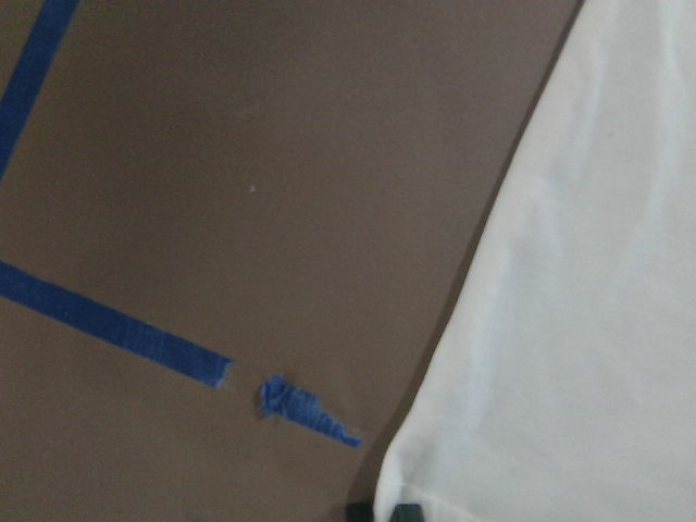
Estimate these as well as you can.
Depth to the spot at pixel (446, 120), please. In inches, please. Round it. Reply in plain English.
In this image, the depth of the spot at pixel (446, 120) is roughly 6 in.
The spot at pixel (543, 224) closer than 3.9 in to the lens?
No.
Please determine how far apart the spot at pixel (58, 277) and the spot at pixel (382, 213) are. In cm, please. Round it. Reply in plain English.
In the real scene, the spot at pixel (58, 277) and the spot at pixel (382, 213) are separated by 10 cm, point to point.
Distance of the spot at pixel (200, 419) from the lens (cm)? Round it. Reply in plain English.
The camera sees the spot at pixel (200, 419) at a depth of 16 cm.
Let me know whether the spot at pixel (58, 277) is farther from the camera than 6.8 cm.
Yes.
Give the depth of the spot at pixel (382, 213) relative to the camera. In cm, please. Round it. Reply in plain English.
The distance between the lens and the spot at pixel (382, 213) is 16 cm.
